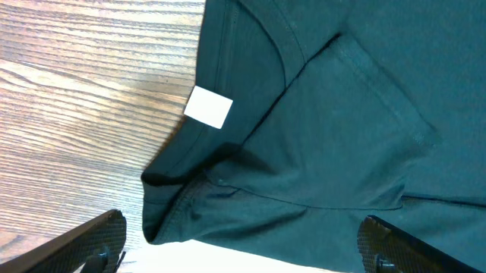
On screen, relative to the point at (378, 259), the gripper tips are higher.
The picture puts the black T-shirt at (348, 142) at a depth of 23.5 cm.
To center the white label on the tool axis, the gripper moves 3.0 cm to the left and 0.3 cm up.
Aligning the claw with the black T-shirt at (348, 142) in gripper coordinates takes 10.0 cm to the right and 3.6 cm down.
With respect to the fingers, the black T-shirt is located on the right.
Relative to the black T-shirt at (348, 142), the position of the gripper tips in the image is lower.
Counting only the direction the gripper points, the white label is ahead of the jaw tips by 13.1 cm.
